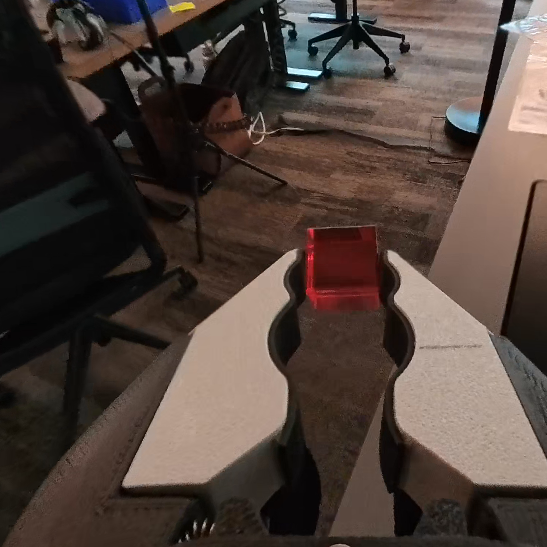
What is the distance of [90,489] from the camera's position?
0.068 metres

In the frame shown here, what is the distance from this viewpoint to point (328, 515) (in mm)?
925

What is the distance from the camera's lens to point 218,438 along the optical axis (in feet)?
0.238

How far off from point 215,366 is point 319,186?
5.876 ft

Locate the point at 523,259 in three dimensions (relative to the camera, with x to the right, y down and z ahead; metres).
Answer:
(0.206, -0.011, 0.298)

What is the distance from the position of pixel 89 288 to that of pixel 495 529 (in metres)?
1.065

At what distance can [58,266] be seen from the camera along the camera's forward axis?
0.922 meters

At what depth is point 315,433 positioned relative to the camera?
3.505ft

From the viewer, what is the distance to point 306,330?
1.302m

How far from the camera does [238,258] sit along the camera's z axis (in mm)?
1593

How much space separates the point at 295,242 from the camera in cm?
160.1

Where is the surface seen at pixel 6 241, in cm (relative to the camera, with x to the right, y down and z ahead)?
(-47.4, -5.3, 84.6)

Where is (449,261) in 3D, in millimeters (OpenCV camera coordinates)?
(148, -9, 313)

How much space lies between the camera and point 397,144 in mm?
1948

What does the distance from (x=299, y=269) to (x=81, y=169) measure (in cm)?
82.7
